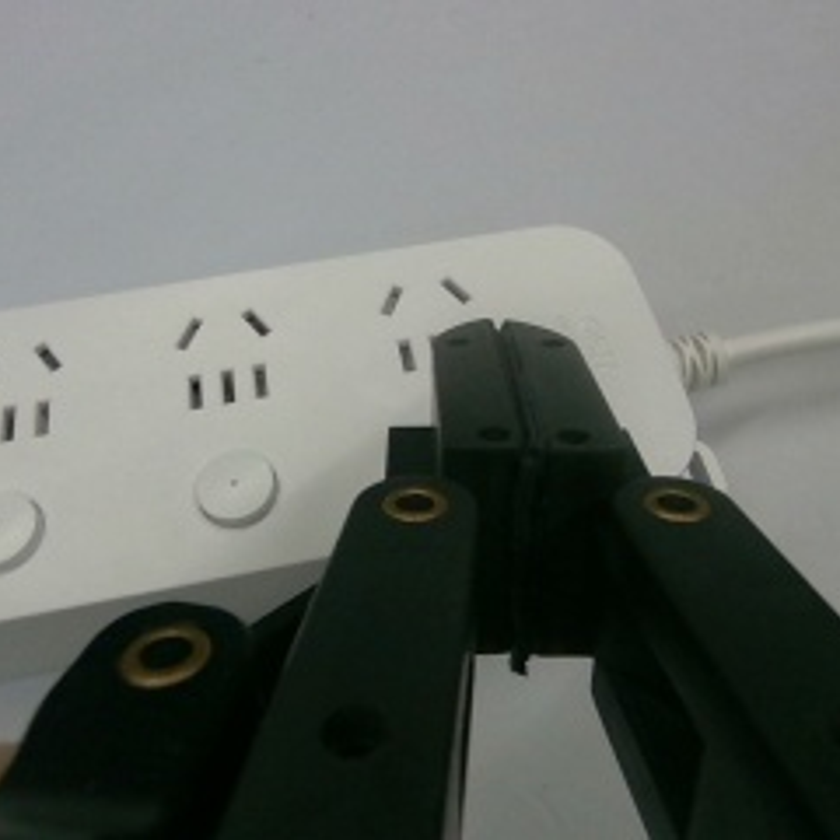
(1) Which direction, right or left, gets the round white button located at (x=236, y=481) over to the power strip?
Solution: left
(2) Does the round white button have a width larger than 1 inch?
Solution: no
